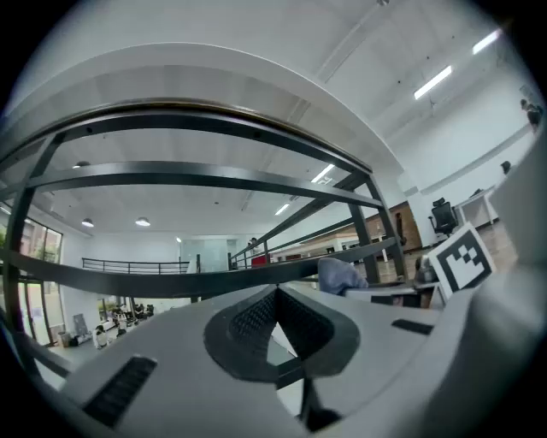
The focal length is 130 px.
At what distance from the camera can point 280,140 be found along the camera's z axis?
1.142 feet

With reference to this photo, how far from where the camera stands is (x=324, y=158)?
1.460 feet

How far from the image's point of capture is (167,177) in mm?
212

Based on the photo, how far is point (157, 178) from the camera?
0.206m

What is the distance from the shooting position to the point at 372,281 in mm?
584

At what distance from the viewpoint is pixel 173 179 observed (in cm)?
22.2

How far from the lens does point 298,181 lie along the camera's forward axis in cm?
31.1
